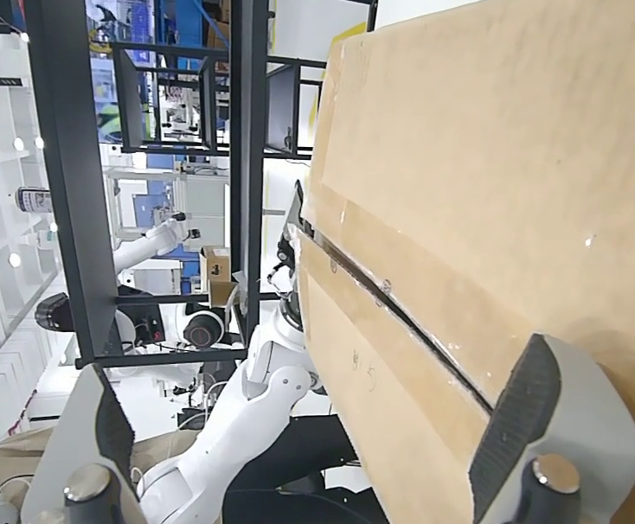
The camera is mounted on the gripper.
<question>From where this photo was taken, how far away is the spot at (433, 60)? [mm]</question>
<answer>Approximately 164 mm.</answer>
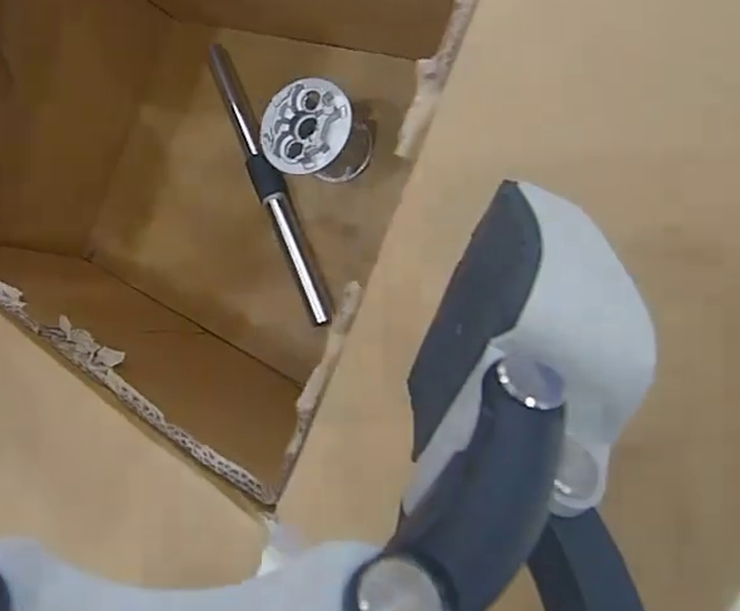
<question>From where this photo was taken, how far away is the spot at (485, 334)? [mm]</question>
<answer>Approximately 95 mm.</answer>
